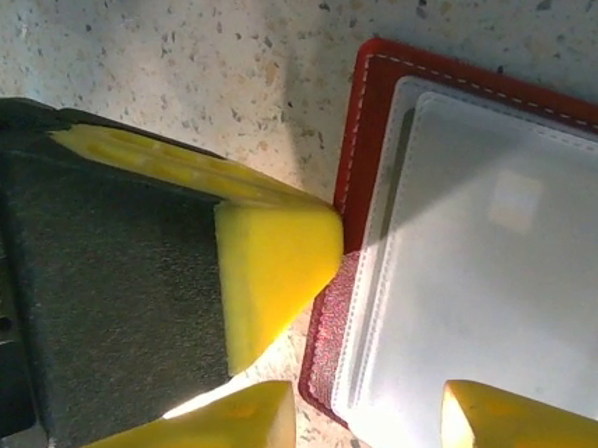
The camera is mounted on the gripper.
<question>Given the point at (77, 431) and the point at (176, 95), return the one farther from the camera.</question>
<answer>The point at (176, 95).</answer>
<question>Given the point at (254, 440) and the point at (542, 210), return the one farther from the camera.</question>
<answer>The point at (542, 210).</answer>
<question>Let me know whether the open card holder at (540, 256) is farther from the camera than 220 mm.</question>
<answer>No.</answer>
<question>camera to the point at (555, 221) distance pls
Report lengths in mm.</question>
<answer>About 98 mm.</answer>
